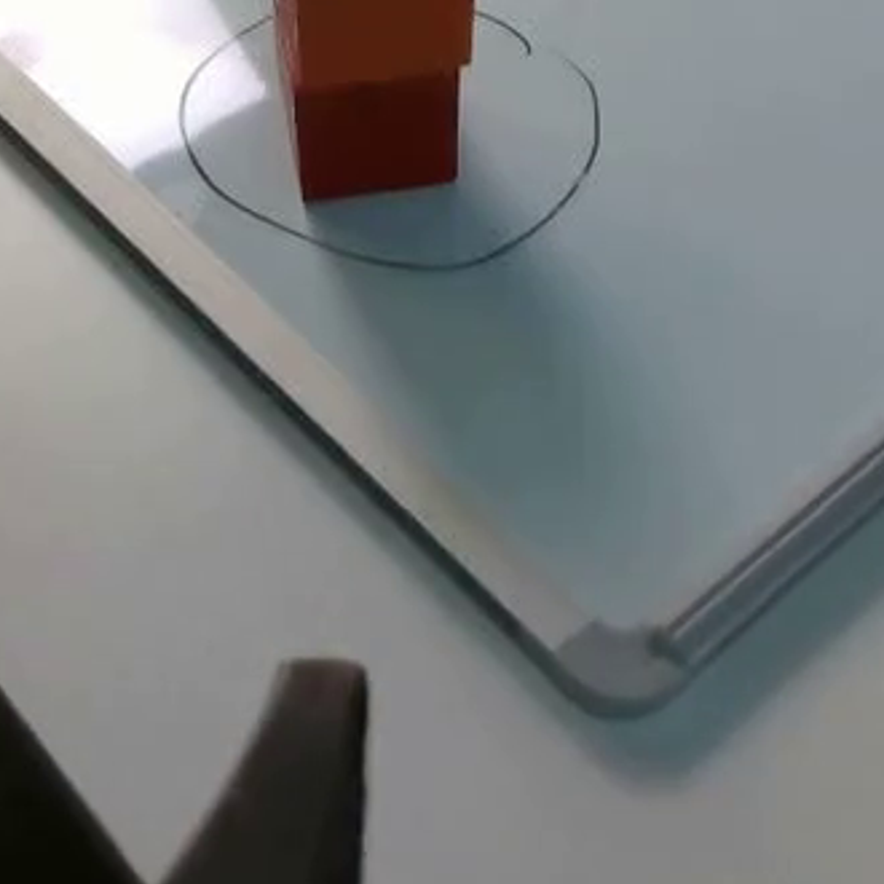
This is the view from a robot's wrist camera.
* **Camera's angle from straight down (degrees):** 35
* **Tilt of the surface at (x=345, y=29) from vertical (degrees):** 1
